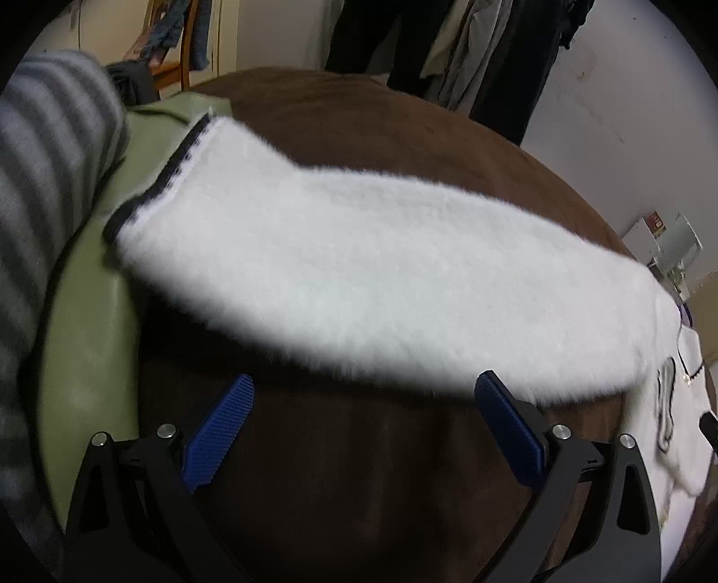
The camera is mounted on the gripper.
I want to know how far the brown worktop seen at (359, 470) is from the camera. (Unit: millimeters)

91mm

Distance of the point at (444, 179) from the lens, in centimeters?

18.8cm

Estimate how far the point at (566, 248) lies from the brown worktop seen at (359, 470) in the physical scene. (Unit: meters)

0.222m

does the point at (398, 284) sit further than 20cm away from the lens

nope

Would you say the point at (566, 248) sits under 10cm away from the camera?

nope

